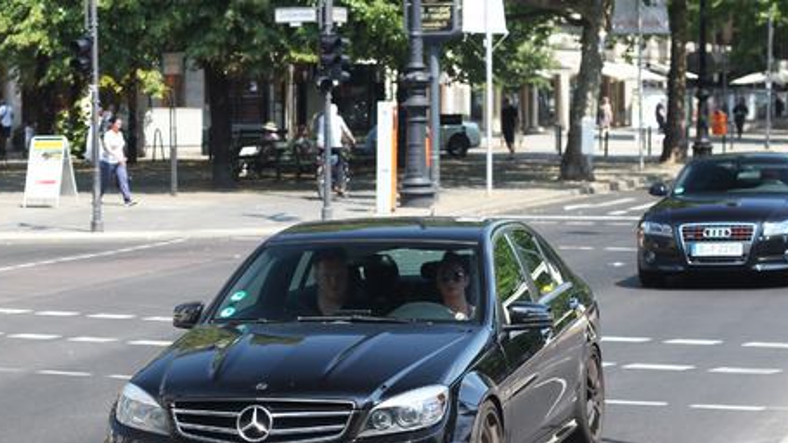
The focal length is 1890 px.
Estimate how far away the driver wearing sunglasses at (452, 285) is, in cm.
956.2
